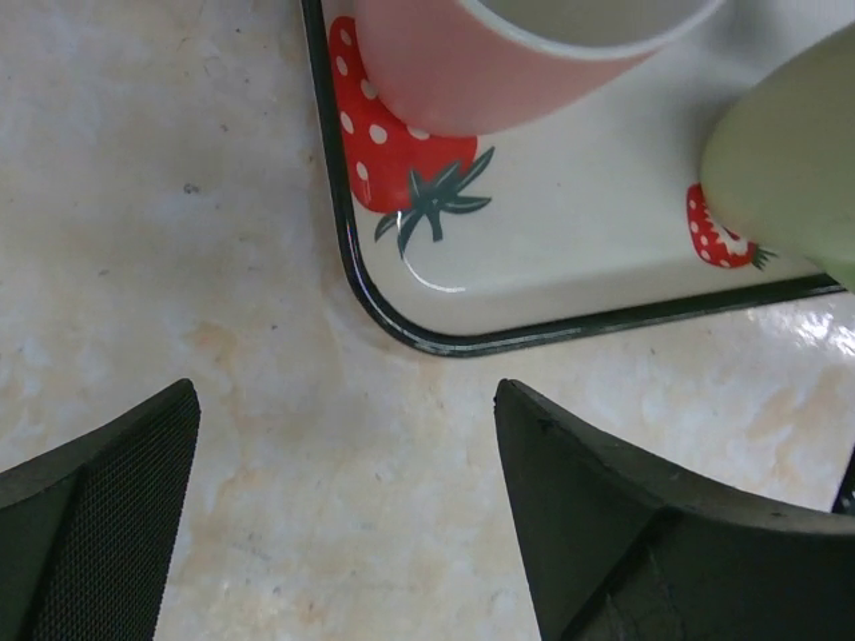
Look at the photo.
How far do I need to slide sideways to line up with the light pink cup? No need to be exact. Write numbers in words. Right: three centimetres
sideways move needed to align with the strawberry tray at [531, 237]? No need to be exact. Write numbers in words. Right: seven centimetres
